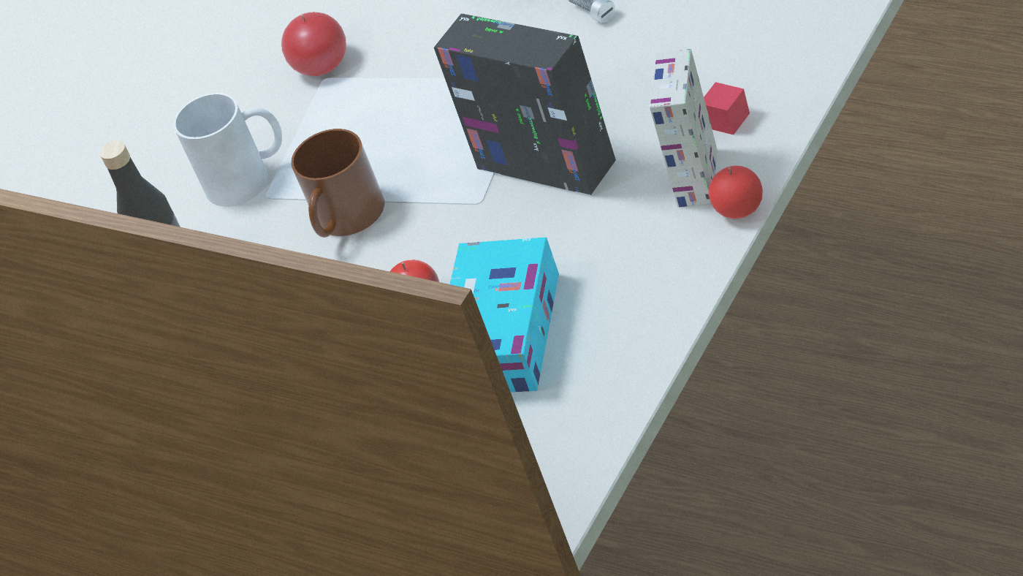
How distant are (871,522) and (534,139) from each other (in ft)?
3.42

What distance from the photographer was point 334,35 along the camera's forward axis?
292.7 centimetres

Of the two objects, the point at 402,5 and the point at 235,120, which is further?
the point at 402,5

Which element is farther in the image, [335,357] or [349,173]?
[349,173]

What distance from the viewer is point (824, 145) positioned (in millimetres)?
3995

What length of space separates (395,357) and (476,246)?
1.513 ft

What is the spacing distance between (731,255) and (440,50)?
15.92 inches

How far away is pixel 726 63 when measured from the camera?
278.7 cm

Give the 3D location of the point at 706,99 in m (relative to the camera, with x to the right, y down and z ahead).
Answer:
(0.227, -0.220, 2.693)

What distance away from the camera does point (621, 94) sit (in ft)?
9.18

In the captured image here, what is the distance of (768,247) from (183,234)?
182.8cm

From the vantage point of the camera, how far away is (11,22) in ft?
10.61

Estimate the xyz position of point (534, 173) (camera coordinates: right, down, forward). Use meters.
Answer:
(0.027, -0.134, 2.710)

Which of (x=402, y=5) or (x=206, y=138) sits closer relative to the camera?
(x=206, y=138)

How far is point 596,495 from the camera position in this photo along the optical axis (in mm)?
2372

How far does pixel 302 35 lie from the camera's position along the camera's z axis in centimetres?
291.8

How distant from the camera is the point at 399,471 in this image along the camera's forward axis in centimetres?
230.0

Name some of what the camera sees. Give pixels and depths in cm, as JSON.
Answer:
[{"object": "box", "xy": [683, 127], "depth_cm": 254.4}]
